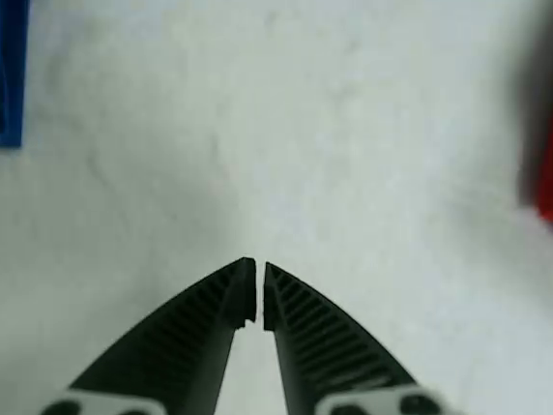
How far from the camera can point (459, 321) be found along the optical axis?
0.167 m

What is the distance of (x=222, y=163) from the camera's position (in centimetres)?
15.9

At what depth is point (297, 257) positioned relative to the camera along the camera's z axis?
0.161 meters

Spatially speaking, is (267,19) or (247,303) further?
(267,19)

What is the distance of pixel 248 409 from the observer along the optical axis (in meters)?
0.156

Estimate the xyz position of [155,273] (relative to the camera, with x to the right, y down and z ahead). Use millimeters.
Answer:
(-43, 23, 155)

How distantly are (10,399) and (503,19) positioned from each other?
0.229 meters

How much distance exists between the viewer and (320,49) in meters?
0.165

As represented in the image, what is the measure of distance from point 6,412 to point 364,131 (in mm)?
160

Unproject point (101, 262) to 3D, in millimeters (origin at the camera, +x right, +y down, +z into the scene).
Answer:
(-61, 19, 153)

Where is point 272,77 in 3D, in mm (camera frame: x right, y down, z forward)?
(-2, -48, 162)

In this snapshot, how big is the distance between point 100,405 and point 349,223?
0.110 metres

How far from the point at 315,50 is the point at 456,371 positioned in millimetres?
133

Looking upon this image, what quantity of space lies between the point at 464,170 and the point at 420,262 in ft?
0.131

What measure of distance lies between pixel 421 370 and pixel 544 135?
0.344 ft

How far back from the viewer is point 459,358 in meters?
0.167

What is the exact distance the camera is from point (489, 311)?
0.169 m

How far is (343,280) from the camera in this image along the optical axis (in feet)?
0.534

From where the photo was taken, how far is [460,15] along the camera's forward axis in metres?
0.172

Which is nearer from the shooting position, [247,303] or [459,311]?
[247,303]
